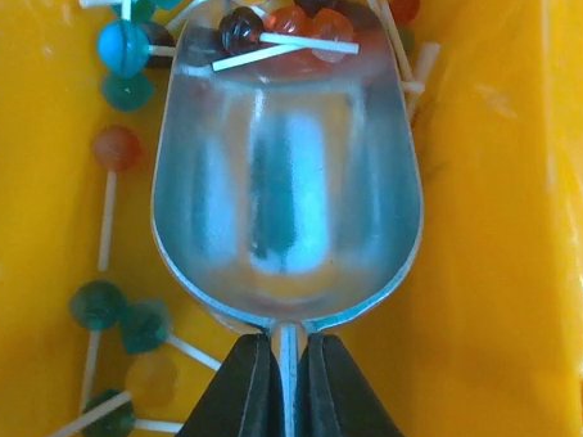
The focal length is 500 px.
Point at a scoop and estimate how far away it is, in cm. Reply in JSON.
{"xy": [287, 196], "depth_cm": 12.2}
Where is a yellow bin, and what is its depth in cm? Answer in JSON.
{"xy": [527, 356], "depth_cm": 8.4}
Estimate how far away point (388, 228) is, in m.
0.110
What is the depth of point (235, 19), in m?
0.137
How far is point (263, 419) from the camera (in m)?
0.070
